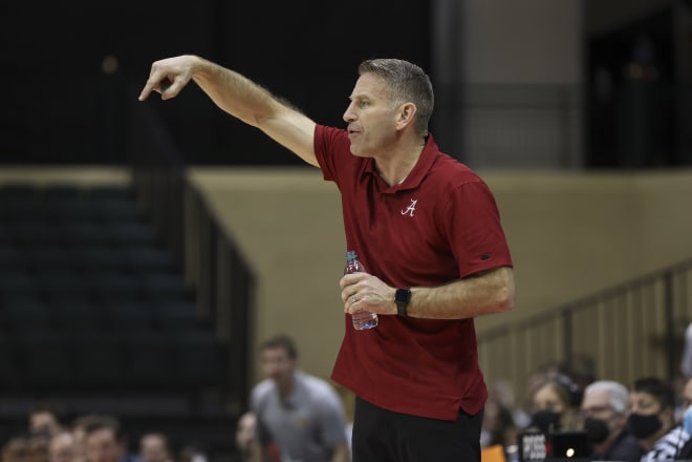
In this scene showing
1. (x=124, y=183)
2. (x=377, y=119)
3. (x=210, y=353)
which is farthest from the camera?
(x=124, y=183)

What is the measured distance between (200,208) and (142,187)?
3297 millimetres

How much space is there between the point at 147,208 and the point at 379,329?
73.9 ft

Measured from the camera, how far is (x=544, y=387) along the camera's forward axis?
14.3 m

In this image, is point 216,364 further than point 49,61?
No

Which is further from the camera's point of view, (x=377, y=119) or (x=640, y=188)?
(x=640, y=188)

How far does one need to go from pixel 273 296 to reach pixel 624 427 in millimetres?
17485

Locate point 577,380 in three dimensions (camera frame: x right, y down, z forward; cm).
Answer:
(147, 95, 1791)

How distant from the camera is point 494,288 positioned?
25.4ft

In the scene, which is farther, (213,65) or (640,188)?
(640,188)

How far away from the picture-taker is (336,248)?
30.6 metres

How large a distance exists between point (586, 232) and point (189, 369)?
7.09 meters

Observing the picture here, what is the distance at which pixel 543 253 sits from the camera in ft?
103

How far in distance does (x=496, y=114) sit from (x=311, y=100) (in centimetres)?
221

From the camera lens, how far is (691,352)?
19.3 m

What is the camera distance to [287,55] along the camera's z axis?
113 feet

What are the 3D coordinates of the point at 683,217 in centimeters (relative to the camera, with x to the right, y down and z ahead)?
(363, -14, 3031)

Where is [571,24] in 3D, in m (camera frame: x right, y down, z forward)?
(2.73, -2.49, 34.00)

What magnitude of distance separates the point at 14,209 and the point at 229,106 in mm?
20705

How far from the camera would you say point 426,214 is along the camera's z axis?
26.3 ft

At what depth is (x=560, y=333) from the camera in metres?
30.4

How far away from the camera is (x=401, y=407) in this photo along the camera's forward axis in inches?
314

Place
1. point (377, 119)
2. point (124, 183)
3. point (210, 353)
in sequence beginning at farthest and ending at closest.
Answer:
1. point (124, 183)
2. point (210, 353)
3. point (377, 119)
